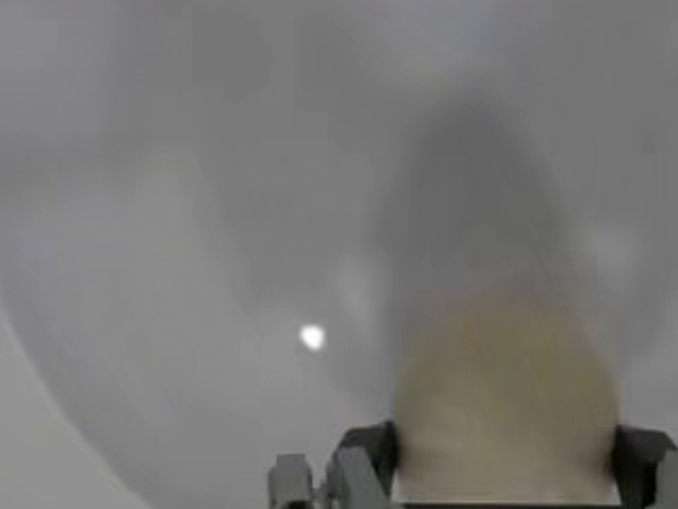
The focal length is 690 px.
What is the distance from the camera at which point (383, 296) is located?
25.1cm

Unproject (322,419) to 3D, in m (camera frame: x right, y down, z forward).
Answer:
(-0.005, 0.060, 0.257)

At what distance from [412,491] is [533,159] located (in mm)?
122

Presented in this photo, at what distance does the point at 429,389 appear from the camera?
21.1cm

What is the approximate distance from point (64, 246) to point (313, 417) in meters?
0.103

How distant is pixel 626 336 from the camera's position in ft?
0.808

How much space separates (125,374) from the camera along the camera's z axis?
0.850ft

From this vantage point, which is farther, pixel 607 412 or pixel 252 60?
pixel 252 60

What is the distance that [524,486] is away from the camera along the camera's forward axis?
0.197m

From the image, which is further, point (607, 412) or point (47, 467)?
point (47, 467)

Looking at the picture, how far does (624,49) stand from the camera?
236mm

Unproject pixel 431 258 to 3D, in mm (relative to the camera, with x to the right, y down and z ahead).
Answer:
(34, 2, 249)

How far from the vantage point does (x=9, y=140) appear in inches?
9.99

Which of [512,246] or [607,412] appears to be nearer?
[607,412]

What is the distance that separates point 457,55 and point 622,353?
4.93 inches

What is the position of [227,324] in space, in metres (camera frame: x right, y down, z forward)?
(-0.038, 0.025, 0.256)

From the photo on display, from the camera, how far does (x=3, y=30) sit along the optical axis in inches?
9.85

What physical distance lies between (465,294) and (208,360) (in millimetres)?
95

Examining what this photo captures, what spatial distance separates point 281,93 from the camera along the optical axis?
0.244 meters

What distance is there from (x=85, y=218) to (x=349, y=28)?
0.363ft

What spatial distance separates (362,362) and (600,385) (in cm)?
8.7
